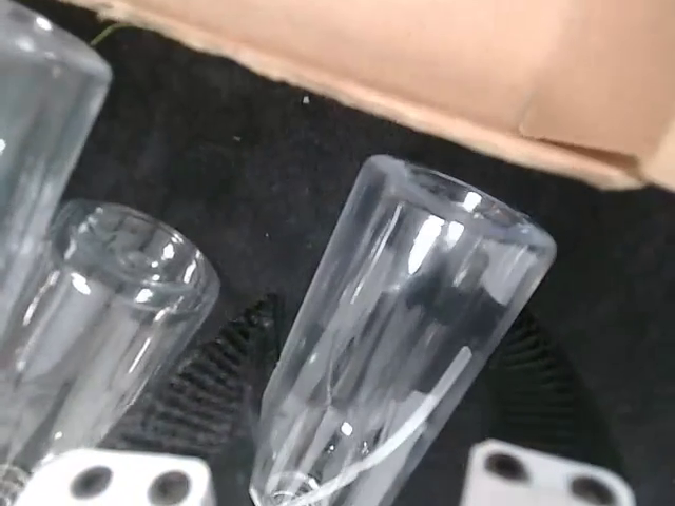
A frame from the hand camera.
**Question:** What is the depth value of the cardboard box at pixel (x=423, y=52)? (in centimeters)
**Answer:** 11.7

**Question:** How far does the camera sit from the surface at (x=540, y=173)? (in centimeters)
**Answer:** 12.4

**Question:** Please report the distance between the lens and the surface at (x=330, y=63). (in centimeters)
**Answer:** 11.8

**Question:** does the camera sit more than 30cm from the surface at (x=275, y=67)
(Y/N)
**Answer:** N.

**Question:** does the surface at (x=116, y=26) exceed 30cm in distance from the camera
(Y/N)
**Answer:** N.

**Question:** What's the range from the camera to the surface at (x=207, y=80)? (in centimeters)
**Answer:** 12.1

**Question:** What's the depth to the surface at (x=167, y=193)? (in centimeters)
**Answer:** 13.0

